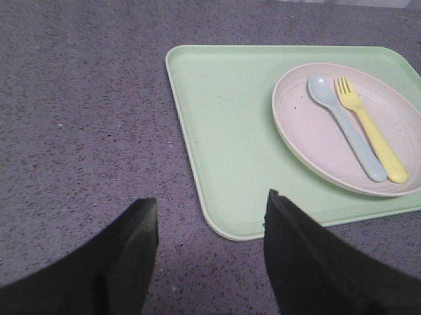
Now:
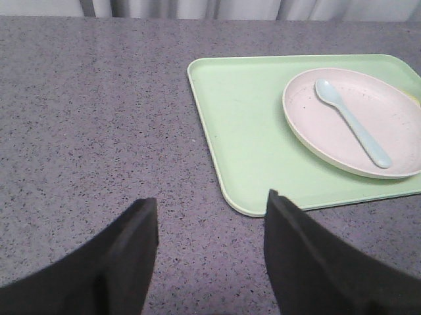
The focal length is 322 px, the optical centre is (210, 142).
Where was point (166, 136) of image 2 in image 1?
[140, 141]
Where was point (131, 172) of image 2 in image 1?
[97, 185]
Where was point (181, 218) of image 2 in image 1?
hidden
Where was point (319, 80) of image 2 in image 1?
[312, 76]
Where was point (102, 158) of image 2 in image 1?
[62, 168]
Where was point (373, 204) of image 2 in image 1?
[366, 223]
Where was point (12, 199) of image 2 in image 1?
out of view
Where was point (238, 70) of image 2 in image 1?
[223, 60]
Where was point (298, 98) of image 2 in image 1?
[289, 96]
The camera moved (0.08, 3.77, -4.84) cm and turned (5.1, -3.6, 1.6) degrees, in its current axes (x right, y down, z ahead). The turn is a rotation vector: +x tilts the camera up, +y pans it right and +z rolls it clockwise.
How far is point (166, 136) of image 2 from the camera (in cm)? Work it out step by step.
In image 1: (140, 141)
Lens distortion: small
Corrected for the turn = (140, 141) rotated by (-5.1, 3.6, -1.6) degrees = (161, 171)
Disparity in y = 171 − 136 = 35 px
Pixels from centre = 171 − 142 = 29 px
Depth = (focal length × move down − pixels from centre × move ahead) / disparity = (322 × 3.77 − 29 × (-4.84)) / 35 = (1213.94 − (-140.36)) / 35 = 1354.3 / 35 = 38.7 cm
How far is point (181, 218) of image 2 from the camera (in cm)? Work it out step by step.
In image 1: hidden, so can't triangulate
Depth by eye ≈ 31.7 cm
